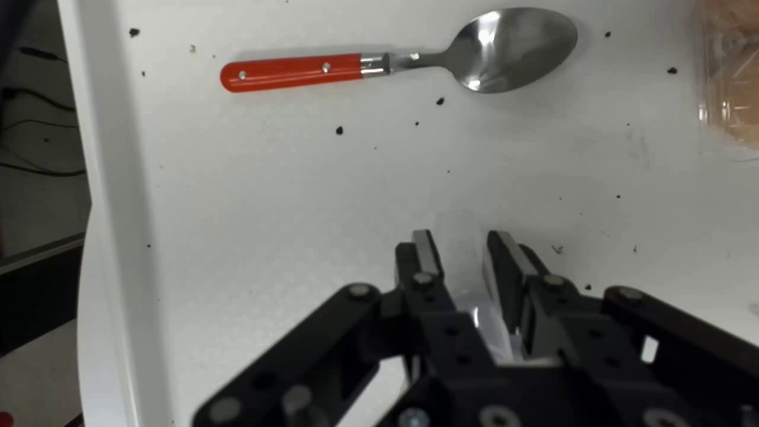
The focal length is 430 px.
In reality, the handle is 1.6cm wide.
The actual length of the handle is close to 8.3cm.
